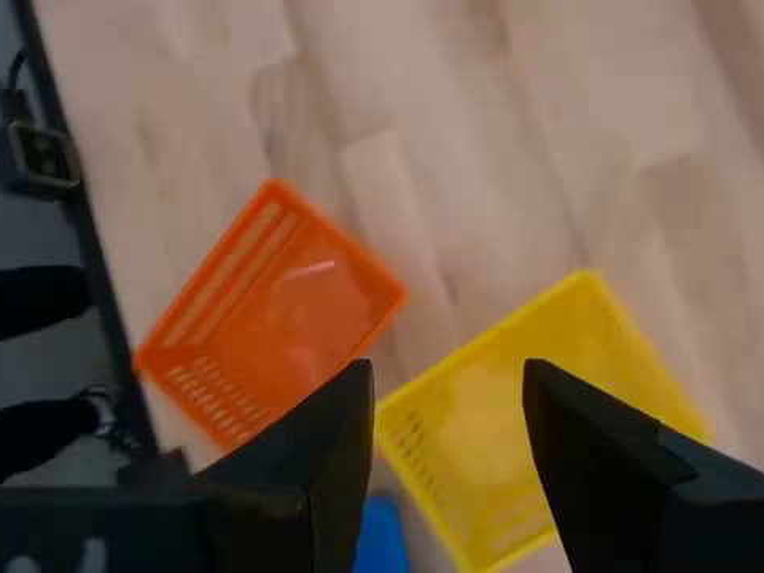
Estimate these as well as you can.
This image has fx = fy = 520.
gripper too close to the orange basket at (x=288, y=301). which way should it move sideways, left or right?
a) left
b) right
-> b) right
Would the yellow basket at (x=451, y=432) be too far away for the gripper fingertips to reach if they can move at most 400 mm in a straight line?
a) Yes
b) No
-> b) No
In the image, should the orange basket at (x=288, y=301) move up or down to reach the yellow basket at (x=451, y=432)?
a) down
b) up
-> a) down
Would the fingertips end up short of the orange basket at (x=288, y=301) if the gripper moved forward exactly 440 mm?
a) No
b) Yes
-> a) No
